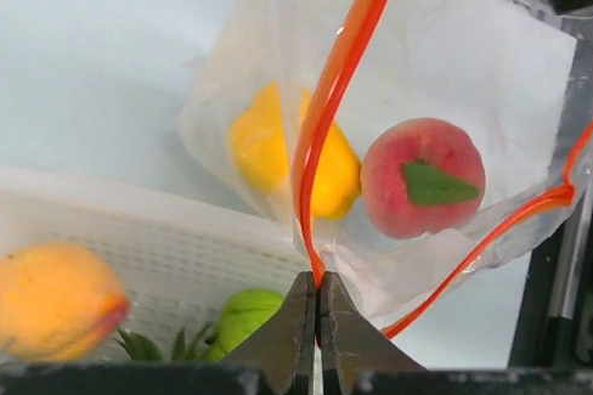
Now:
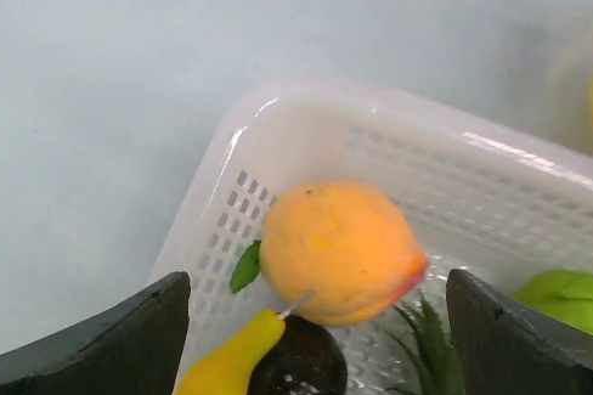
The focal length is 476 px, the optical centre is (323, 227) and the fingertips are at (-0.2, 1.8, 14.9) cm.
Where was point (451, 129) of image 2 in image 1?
[114, 198]
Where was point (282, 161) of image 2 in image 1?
out of view
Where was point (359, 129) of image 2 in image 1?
[44, 203]
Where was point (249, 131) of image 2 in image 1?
out of view
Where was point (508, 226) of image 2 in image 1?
[194, 262]
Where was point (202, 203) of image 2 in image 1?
out of view
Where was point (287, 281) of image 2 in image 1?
out of view
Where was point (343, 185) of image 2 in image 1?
[44, 246]
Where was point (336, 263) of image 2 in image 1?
[30, 313]
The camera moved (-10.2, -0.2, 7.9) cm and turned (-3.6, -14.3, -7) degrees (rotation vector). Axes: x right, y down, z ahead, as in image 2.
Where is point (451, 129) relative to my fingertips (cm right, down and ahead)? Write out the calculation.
Match in image 1: (114, 198)
Lens distortion: small
Corrected for the turn = (114, 198) rotated by (3.6, 14.3, 7) degrees = (249, 154)
Disparity in x = 249 - 451 = -202 px
Pixels from centre = 249 - 323 = -74 px
Depth = (focal length × move right - pixels from centre × move ahead) / disparity = (476 × (-10.2) - (-74) × 7.9) / (-202) = (-4855.2 - (-584.6)) / (-202) = -4270.6 / (-202) = 21.1 cm
Right of the camera = (x - centre x) × depth / focal length = (451 - 323) × 21.1 / 476 = 5.7 cm
Down from the camera = (y - centre y) × depth / focal length = (129 - 227) × 21.1 / 476 = -4.3 cm
Offset = (right, down, depth) - fingertips = (5.7, -4.3, 21.1) - (-0.2, 1.8, 14.9) = (5.9, -6.1, 6.2) cm
Between the fingers? no
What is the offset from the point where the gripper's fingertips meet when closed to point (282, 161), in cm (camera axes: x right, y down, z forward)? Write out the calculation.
Match in image 1: out of view, so can't triangulate
Depth by eye ≈ 22.4 cm
Right of the camera = (x - centre x) × depth / focal length = (282 - 323) × 22.4 / 476 = -1.9 cm
Down from the camera = (y - centre y) × depth / focal length = (161 - 227) × 22.4 / 476 = -3.1 cm
Offset = (right, down, depth) - fingertips = (-1.9, -3.1, 22.4) - (-0.2, 1.8, 14.9) = (-1.7, -4.9, 7.5) cm
Between the fingers? no
